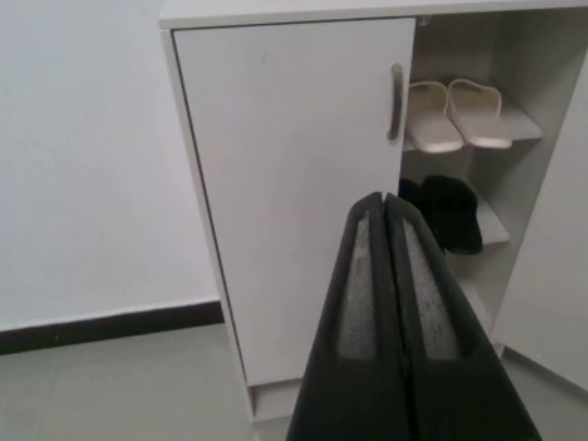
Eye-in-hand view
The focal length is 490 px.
Question: Which of these is closer to the viewer: the surface at x=271, y=79 or the surface at x=154, y=395?
Answer: Going with the surface at x=271, y=79.

Question: How far from the camera would you say the surface at x=106, y=69 is, in cm?
Answer: That's 67.9 cm.

Question: Which object, the surface at x=551, y=306 or the surface at x=183, y=192, has more distance to the camera?
Answer: The surface at x=183, y=192 is the more distant one.

Question: What's the range from the camera to the surface at x=54, y=78, in cm?
Answer: Depth: 68.2 cm.

Question: Measure how far the surface at x=183, y=192 and the surface at x=106, y=69 are from each other. (in cm)
Answer: It comes to 21.8 cm.

Question: Estimate the distance from the camera to the surface at x=107, y=128. (in cm)
Answer: Somewhere near 73.1 cm.

Question: Any idea how far the surface at x=54, y=78 is from the surface at x=107, y=128, in cm?
Answer: Straight line: 9.0 cm.

